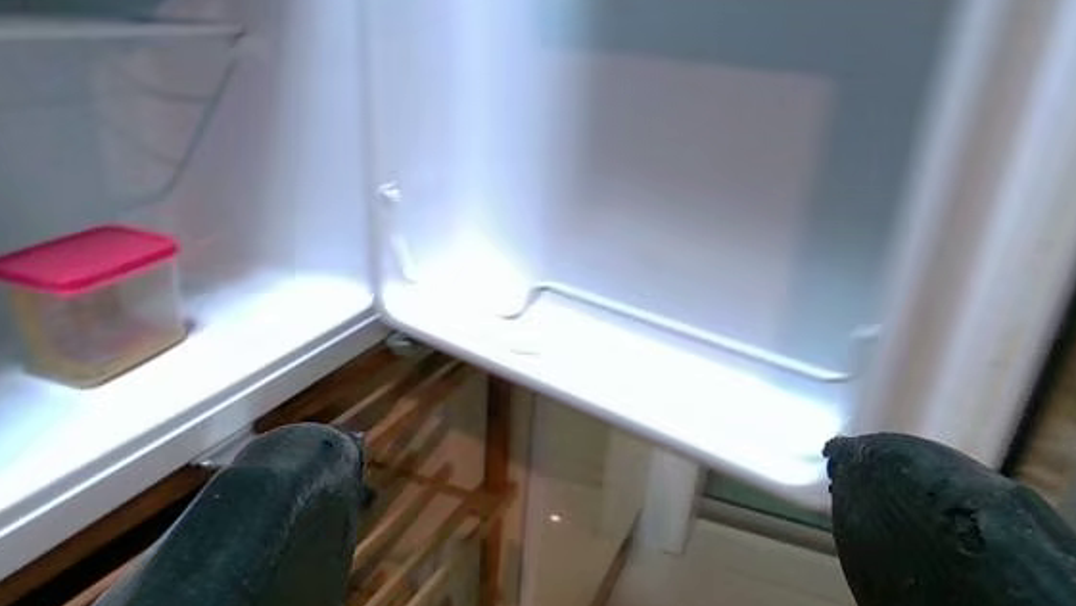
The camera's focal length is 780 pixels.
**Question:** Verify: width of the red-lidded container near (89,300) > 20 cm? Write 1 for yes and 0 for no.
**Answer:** 0

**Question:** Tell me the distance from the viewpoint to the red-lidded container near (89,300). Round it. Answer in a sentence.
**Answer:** The red-lidded container near (89,300) lies at roughly 41 cm from the camera.

